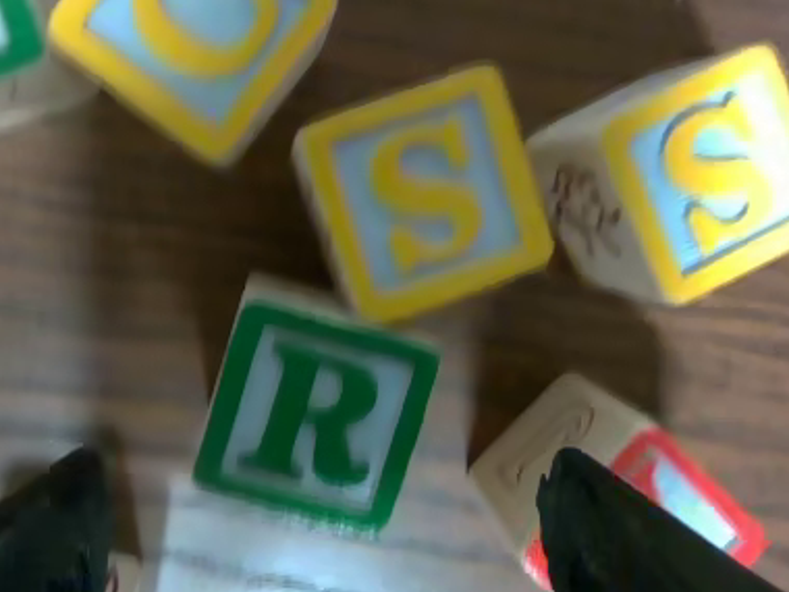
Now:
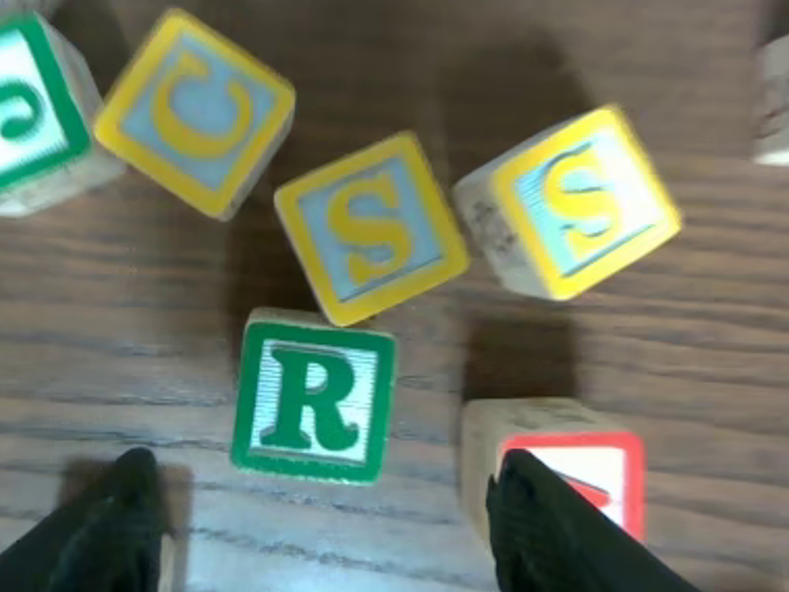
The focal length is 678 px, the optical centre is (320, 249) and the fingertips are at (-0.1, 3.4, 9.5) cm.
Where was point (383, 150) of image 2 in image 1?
[453, 85]
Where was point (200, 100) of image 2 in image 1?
out of view
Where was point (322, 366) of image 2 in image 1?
[337, 373]
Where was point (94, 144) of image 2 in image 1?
[49, 47]
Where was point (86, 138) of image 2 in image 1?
[37, 37]
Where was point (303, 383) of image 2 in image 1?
[307, 392]
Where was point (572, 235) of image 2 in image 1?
[699, 218]
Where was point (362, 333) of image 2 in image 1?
[397, 333]
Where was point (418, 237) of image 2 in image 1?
[490, 209]
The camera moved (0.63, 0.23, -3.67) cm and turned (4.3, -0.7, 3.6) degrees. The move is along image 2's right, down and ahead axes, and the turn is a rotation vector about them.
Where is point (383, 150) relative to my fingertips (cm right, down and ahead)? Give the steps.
Same point in image 1: (453, 85)
Lens distortion: small
Corrected for the turn = (453, 85) rotated by (-4.3, 0.7, -3.6) degrees = (451, 130)
Disparity in x = 451 - 383 = 68 px
Pixels from centre = 451 - 320 = 131 px
Depth = (focal length * move right - pixels from centre * move ahead) / disparity = (678 * 0.63 - 131 * (-3.67)) / 68 = (427.14 - (-480.77)) / 68 = 907.91 / 68 = 13.4 cm
Right of the camera = (x - centre x) * depth / focal length = (383 - 320) * 13.4 / 678 = 1.2 cm
Down from the camera = (y - centre y) * depth / focal length = (150 - 249) * 13.4 / 678 = -2.0 cm
From the fingertips = (right, down, depth) - fingertips = (1.2, -2.0, 13.4) - (-0.1, 3.4, 9.5) = (1.3, -5.4, 3.9) cm
If I closed now, would that point be between the fingertips? no
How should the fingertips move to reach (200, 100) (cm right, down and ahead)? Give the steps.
Same point in image 1: out of view, so can't triangulate
Depth ~ 13.0 cm
Right of the camera = (x - centre x) * depth / focal length = (200 - 320) * 13.0 / 678 = -2.3 cm
Down from the camera = (y - centre y) * depth / focal length = (100 - 249) * 13.0 / 678 = -2.9 cm
From the fingertips = (right, down, depth) - fingertips = (-2.3, -2.9, 13.0) - (-0.1, 3.4, 9.5) = (-2.2, -6.3, 3.5) cm
If I closed now, would that point be between the fingertips? no
